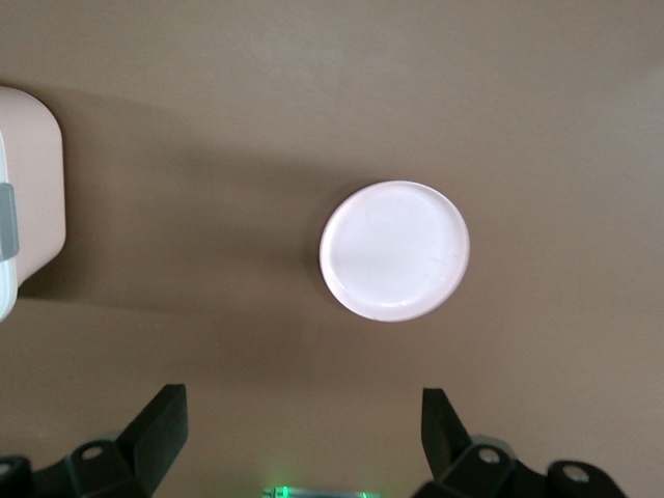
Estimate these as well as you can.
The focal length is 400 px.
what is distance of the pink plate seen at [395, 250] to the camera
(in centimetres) 52 cm.
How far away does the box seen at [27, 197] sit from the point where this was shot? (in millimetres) 379 mm.
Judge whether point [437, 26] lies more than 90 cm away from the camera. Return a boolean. False
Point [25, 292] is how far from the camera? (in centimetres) 51 cm.
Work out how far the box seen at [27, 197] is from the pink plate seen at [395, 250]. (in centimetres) 40 cm.
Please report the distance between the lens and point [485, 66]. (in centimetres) 45 cm.
